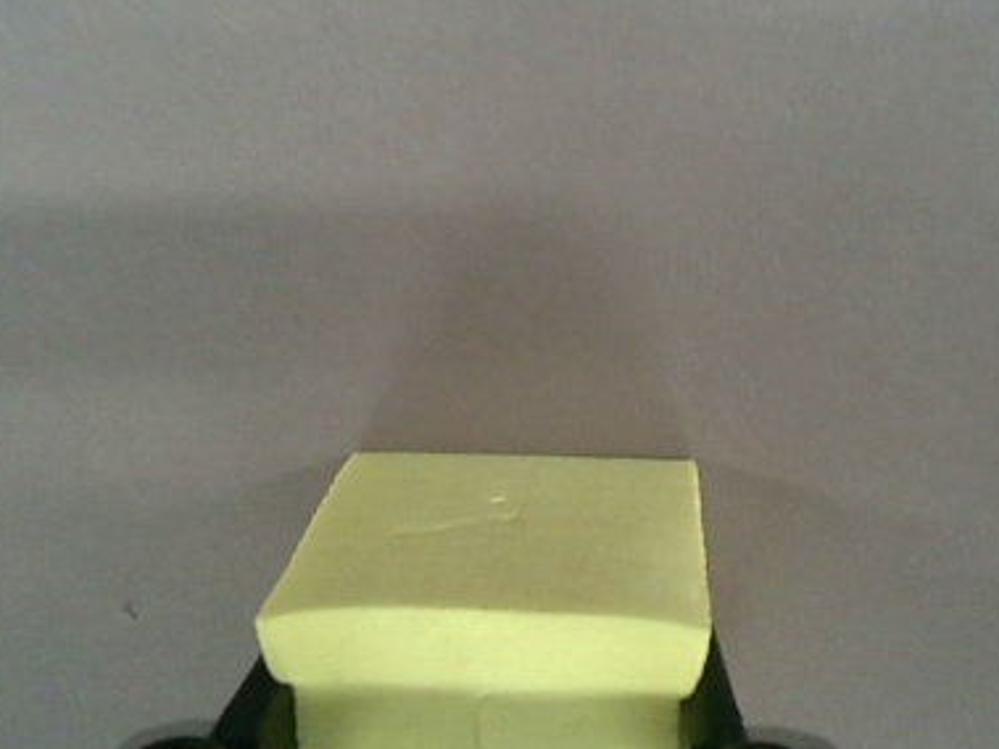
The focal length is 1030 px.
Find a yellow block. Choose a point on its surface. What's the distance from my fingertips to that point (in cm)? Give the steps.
Where the fingertips would meet: at (495, 712), depth ≈ 16.4 cm
Yellow block: at (483, 623), depth ≈ 13.2 cm
Ahead = object depth − fingertip depth = 13.2 − 16.4 = -3.2 cm
Right of the fingertips ≈ 0.1 cm
Down from the fingertips ≈ -2.4 cm
Total distance = √(ahead² + right² + down²) = √((-3.2)² + 0.1² + (-2.4)²) = 4.0 cm
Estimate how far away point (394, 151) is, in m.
0.172
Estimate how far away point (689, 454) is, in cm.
18.3
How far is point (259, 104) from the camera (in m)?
0.171
